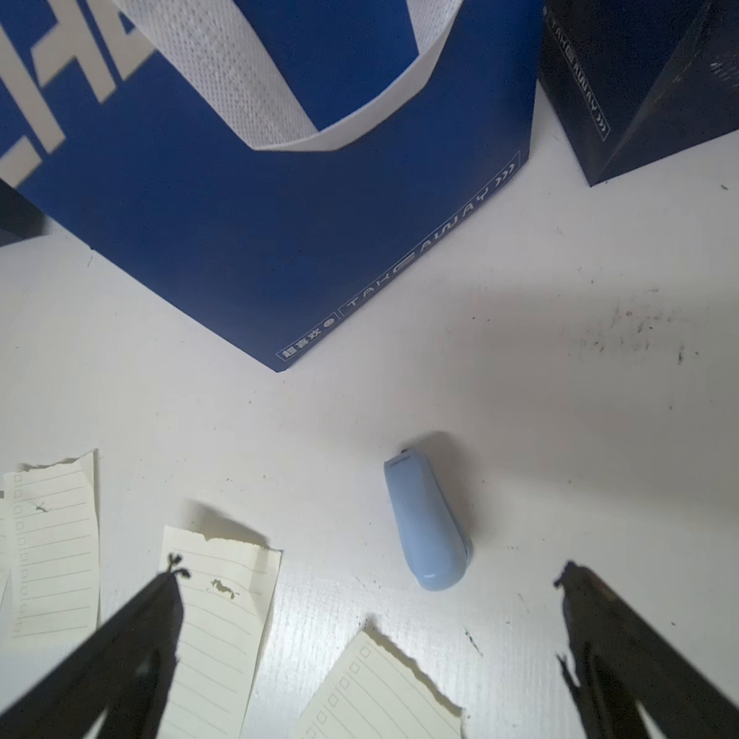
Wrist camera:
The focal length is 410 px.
* **the navy bag seen at (263,162) forward separation from fingertips along the approach axis:** 4.2 in
* **offset from gripper axis to the navy bag seen at (263,162):** Left by 1.6 in / up by 3.2 in
